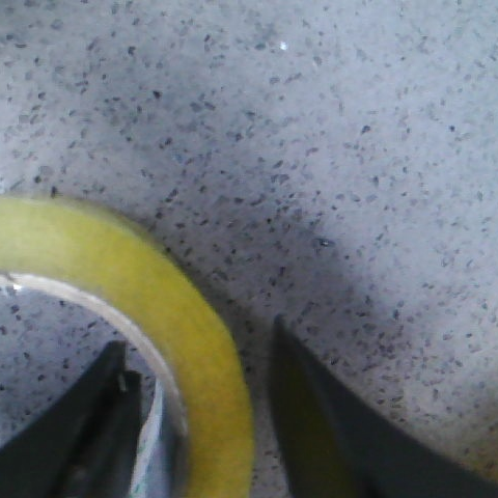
Question: Is 2 centimetres more than the distance from the fingertips to the tape at (75, 251)? Reply YES or NO.
Answer: NO

